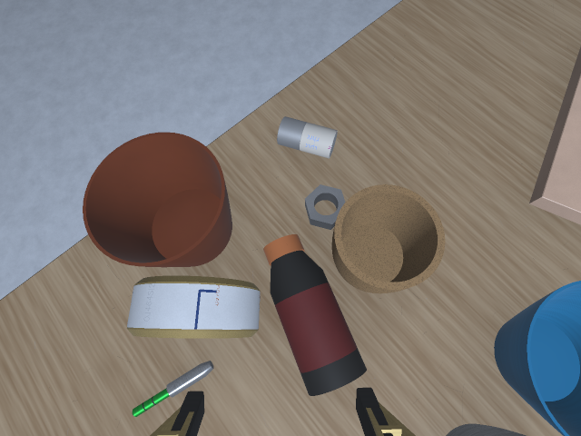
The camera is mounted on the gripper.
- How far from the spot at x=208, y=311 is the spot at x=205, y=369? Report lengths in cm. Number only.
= 8.4
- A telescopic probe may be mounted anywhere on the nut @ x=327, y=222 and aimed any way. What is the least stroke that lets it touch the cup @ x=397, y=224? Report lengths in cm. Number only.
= 0.5
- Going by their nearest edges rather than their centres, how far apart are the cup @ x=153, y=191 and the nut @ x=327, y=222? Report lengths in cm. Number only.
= 6.3
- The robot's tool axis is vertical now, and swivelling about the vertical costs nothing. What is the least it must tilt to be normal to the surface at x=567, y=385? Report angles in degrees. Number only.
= 0
